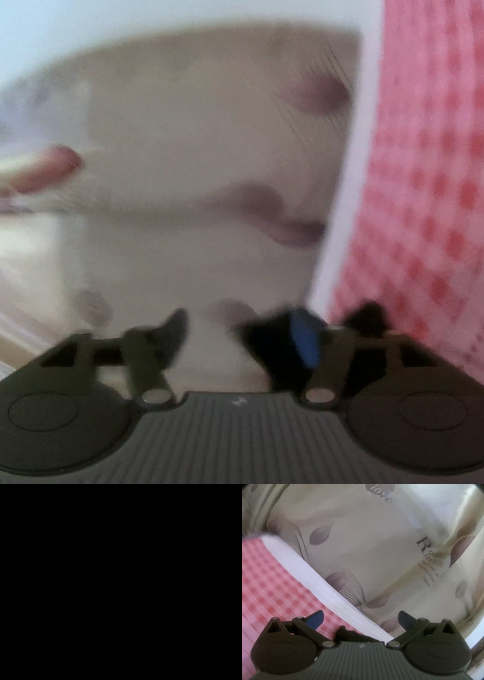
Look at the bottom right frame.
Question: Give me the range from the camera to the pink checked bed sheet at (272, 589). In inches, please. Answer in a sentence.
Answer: The distance from the camera to the pink checked bed sheet at (272, 589) is 6.7 inches.

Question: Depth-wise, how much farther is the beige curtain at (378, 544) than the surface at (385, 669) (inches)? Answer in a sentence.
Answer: The beige curtain at (378, 544) is farther from the camera than the surface at (385, 669) by 9.5 inches.

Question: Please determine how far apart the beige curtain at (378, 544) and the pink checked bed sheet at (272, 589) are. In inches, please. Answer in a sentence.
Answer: Taking depth into account, the beige curtain at (378, 544) and the pink checked bed sheet at (272, 589) are 10.8 inches apart.

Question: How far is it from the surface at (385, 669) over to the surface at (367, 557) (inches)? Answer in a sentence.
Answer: The distance of the surface at (385, 669) from the surface at (367, 557) is about 11.2 inches.

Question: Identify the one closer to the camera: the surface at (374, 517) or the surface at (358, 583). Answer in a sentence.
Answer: Comparing how far the surface at (374, 517) and the surface at (358, 583) are from the camera, the nearer is the surface at (374, 517).

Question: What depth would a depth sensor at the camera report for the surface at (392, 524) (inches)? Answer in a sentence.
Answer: The depth of the surface at (392, 524) is 10.2 inches.

